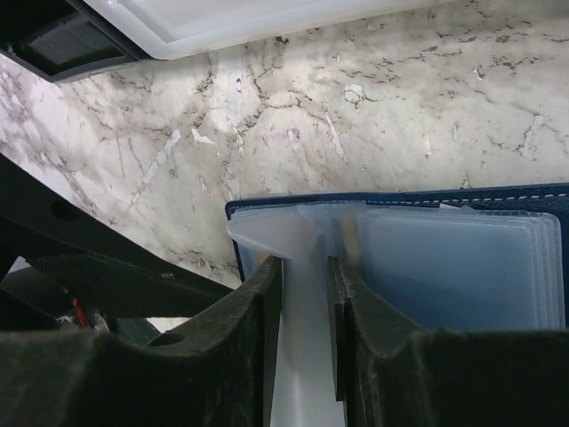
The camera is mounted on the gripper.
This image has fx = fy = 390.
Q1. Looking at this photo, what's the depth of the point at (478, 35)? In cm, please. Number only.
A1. 9.9

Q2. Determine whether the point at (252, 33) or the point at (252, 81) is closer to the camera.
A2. point at (252, 33)

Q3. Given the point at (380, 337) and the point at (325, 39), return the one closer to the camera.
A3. point at (380, 337)

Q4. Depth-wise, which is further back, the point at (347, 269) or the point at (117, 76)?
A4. point at (117, 76)

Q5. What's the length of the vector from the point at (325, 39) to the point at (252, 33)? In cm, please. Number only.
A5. 3.0

